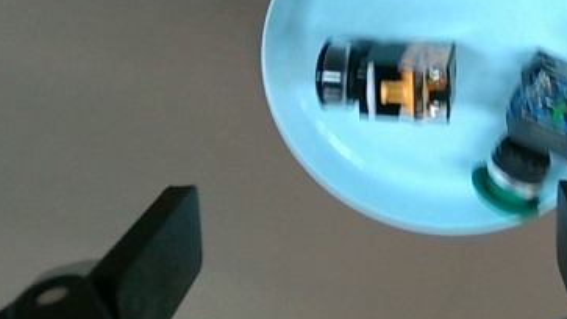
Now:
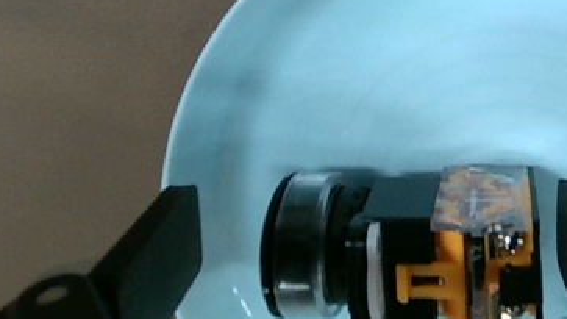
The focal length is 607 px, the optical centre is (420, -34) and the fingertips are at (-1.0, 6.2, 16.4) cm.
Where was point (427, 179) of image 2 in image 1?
[399, 45]
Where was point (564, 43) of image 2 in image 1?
out of view
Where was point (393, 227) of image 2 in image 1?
[380, 67]
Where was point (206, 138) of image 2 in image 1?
[284, 21]
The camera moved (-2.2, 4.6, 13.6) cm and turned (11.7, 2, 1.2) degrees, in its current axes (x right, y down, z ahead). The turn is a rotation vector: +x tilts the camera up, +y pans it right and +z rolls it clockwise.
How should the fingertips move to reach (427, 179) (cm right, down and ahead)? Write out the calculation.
Same point in image 1: (399, 45)
Lens distortion: small
Without the rotation = (399, 45) rotated by (-11.7, -2, -1.2) degrees = (379, 177)
Parallax in x = 379 − 427 = -48 px
Pixels from centre = 379 − 420 = -41 px
Depth = (focal length × move right − pixels from centre × move ahead) / parallax = (607 × (-2.2) − (-41) × 13.6) / (-48) = (-1335.4 − (-557.6)) / (-48) = -777.8 / (-48) = 16.2 cm
Right of the camera = (x − centre x) × depth / focal length = (427 − 420) × 16.2 / 607 = 0.2 cm
Down from the camera = (y − centre y) × depth / focal length = (179 − (-34)) × 16.2 / 607 = 5.7 cm
Offset = (right, down, depth) − fingertips = (0.2, 5.7, 16.2) − (-1.0, 6.2, 16.4) = (1.2, -0.5, -0.2) cm
Between the fingers? yes
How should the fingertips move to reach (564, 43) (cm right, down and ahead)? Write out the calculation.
Same point in image 1: out of view, so can't triangulate
Estimated depth ≈ 16.4 cm
Right of the camera = (x − centre x) × depth / focal length = (564 − 420) × 16.4 / 607 = 3.9 cm
Down from the camera = (y − centre y) × depth / focal length = (43 − (-34)) × 16.4 / 607 = 2.1 cm
Offset = (right, down, depth) − fingertips = (3.9, 2.1, 16.4) − (-1.0, 6.2, 16.4) = (4.9, -4.1, 0.0) cm
Between the fingers? no
